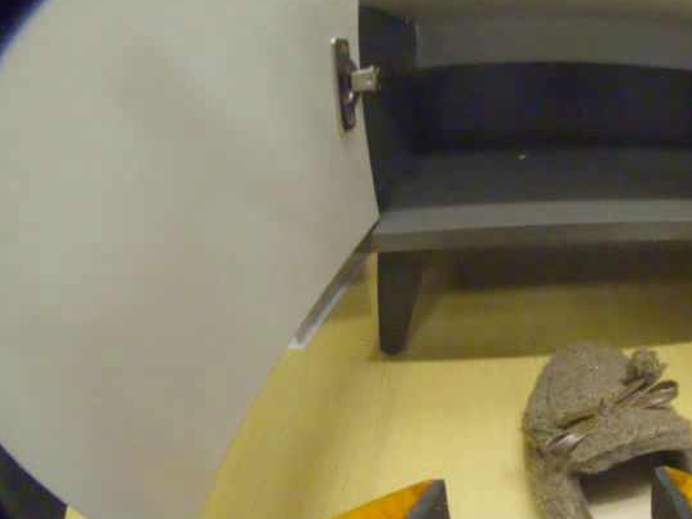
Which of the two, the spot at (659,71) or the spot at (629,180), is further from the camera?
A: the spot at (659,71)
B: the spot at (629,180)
A: the spot at (659,71)

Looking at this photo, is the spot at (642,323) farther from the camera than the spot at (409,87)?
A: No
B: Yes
A: No

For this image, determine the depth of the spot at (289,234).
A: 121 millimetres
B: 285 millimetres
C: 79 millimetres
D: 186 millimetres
D: 186 millimetres

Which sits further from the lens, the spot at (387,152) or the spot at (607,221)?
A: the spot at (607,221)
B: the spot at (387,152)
B: the spot at (387,152)

